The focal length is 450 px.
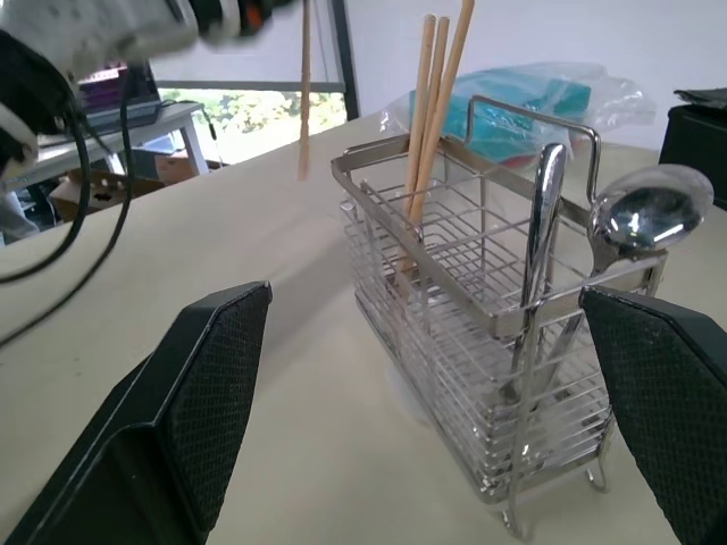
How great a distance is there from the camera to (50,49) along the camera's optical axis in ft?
0.795

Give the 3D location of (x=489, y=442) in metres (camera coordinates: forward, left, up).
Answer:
(0.207, -0.061, -0.078)

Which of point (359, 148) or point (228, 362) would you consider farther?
point (359, 148)

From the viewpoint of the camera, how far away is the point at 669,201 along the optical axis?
0.190 metres

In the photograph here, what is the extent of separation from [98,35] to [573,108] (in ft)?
1.944

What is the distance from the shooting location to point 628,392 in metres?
0.084

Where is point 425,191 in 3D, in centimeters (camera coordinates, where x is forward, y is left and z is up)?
(31.5, -4.7, 5.7)

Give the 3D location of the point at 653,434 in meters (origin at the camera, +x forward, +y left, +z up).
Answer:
(0.076, -0.051, -0.028)

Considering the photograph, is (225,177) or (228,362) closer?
(228,362)

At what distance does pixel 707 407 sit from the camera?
64 mm

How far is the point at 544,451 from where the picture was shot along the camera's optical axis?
229 millimetres

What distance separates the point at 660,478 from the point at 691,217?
152 millimetres

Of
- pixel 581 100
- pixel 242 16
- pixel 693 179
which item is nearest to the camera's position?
pixel 693 179

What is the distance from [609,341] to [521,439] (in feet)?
0.433

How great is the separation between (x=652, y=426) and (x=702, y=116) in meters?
0.582

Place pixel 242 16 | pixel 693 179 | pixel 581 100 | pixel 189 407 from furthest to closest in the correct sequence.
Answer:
1. pixel 581 100
2. pixel 242 16
3. pixel 693 179
4. pixel 189 407

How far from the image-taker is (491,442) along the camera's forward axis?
20.6 cm

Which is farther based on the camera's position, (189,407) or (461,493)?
(461,493)

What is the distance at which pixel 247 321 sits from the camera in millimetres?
88

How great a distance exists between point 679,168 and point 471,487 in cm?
19.2

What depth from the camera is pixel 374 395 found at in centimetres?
31.3

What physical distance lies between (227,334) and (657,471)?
3.00 inches

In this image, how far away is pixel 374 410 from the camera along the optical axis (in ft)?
0.991
